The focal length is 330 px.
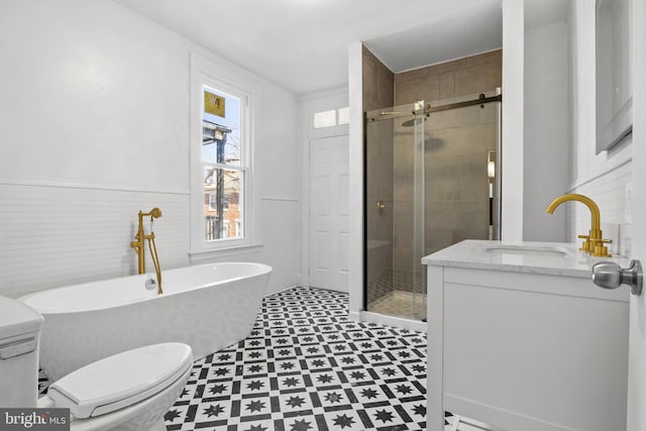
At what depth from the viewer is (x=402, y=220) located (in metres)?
3.24

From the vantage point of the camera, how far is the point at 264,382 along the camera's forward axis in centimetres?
213

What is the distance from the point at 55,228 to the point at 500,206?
133 inches

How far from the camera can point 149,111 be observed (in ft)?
9.46

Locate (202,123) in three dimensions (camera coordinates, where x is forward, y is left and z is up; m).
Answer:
(3.42, 1.26, 0.96)

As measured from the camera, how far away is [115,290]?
2.48m

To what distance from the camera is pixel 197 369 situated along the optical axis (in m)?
2.29

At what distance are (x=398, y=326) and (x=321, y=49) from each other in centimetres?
292

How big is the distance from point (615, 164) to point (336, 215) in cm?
334

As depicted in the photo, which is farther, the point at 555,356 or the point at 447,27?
the point at 447,27

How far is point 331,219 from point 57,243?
298 centimetres

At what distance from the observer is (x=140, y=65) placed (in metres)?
2.80

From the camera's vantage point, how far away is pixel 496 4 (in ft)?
8.82

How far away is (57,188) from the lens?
2318 millimetres

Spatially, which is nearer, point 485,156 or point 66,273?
point 66,273

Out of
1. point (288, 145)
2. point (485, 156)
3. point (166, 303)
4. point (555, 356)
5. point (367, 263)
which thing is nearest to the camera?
point (555, 356)

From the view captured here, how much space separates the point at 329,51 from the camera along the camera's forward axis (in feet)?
11.5

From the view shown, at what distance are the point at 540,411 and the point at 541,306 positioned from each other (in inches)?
14.1

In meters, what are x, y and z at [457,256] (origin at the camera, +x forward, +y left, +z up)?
(1.38, -0.57, -0.17)

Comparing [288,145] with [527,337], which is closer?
[527,337]

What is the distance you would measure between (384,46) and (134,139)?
2.57 meters

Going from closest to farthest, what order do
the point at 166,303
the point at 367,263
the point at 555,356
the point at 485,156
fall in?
the point at 555,356
the point at 166,303
the point at 485,156
the point at 367,263

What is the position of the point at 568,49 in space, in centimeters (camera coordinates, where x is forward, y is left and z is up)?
(285, -213, 144)
